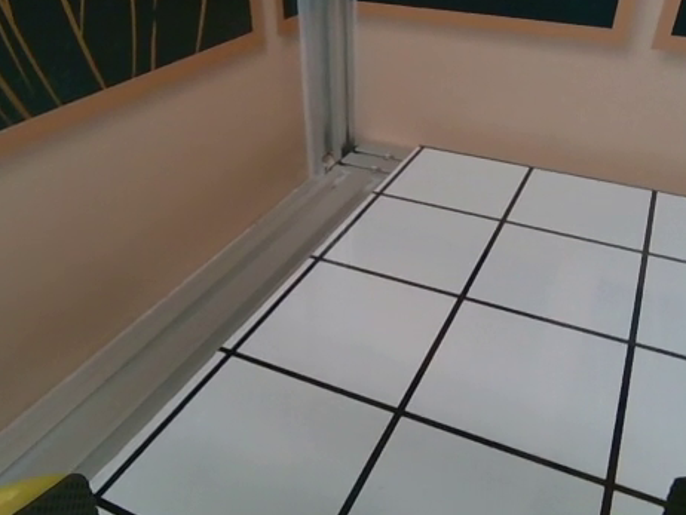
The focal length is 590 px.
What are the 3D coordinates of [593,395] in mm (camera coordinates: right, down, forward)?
(127, 70, 289)

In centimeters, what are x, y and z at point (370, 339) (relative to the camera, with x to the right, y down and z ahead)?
(1.6, 4.6, 33.0)

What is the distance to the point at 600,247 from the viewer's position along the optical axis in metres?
0.399

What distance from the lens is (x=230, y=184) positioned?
47.0 cm

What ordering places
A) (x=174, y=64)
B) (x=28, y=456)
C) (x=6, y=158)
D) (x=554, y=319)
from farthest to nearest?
(x=174, y=64)
(x=554, y=319)
(x=6, y=158)
(x=28, y=456)

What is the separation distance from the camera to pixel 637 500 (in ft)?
0.783

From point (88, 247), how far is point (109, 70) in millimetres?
103

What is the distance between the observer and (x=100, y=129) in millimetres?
352

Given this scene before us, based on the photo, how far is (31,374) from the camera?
33.5cm

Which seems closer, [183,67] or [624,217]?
[183,67]

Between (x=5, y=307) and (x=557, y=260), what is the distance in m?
0.332

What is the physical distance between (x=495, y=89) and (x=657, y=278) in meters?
0.220

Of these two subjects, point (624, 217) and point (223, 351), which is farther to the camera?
point (624, 217)

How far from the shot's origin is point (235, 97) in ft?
1.493

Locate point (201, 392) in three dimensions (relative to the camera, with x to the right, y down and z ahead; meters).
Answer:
(-0.072, 0.069, 0.301)

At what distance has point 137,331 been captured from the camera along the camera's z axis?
34.8 cm

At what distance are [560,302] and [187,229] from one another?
0.263 metres

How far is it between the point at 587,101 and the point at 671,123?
0.067 meters

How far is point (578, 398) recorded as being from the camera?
288 millimetres

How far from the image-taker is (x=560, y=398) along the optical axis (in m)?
0.288

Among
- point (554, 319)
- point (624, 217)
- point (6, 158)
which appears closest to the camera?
point (6, 158)

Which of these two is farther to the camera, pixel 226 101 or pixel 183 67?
pixel 226 101

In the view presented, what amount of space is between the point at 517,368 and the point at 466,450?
63 millimetres
